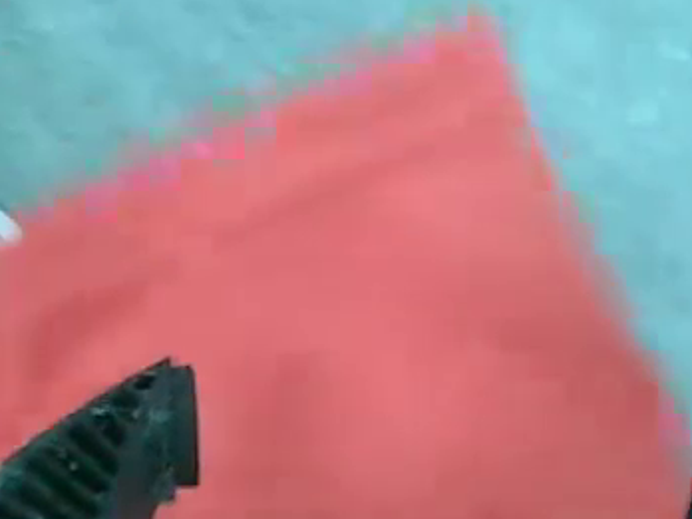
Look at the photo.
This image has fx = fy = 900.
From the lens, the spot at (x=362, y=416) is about 0.183 metres away.
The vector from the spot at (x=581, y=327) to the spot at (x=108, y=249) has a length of 0.101 metres.
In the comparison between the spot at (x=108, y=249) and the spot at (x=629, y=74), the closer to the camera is the spot at (x=108, y=249).
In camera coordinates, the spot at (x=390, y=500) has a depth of 0.186 metres.
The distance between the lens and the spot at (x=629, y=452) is 0.204 metres.
